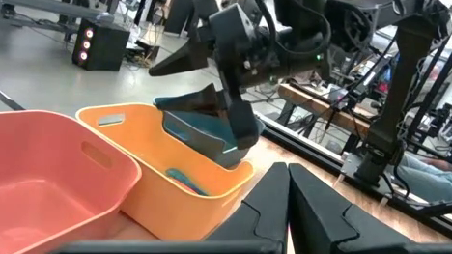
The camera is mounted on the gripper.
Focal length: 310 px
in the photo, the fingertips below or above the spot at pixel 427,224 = above
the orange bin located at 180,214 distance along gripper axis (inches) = 7
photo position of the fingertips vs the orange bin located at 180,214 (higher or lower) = higher
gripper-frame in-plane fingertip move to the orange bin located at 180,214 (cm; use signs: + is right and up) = -9, -13
